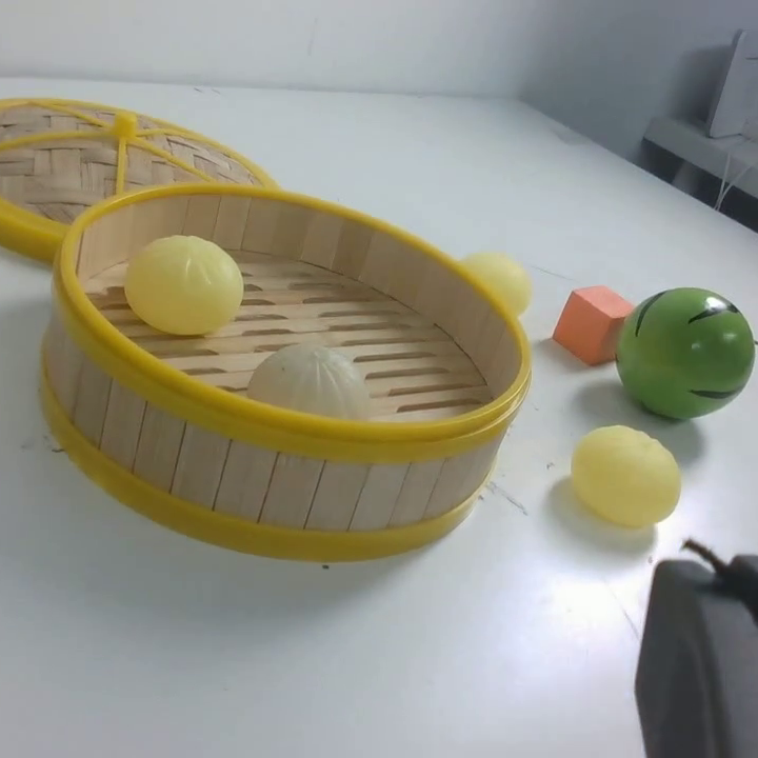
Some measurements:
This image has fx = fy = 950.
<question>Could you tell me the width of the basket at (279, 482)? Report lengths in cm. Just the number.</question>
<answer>19.6</answer>
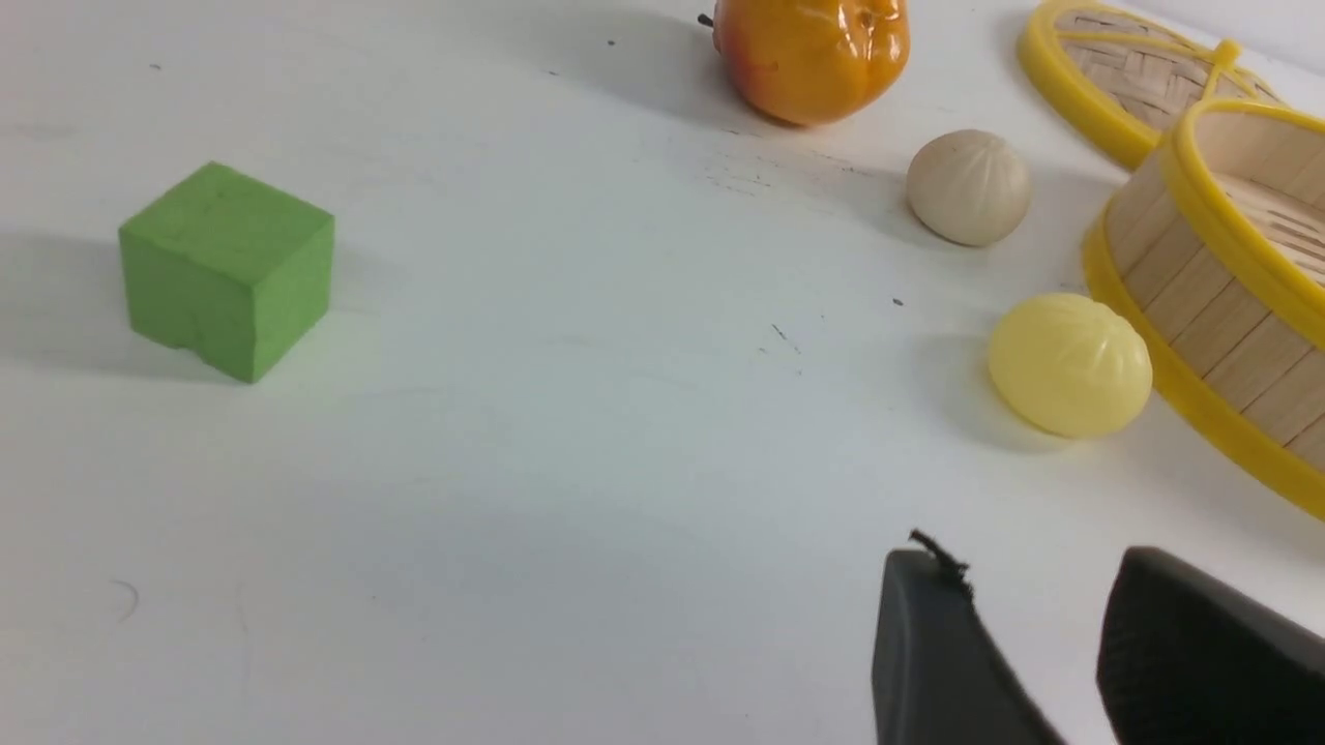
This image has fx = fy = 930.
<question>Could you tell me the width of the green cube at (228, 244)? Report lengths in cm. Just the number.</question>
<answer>5.4</answer>
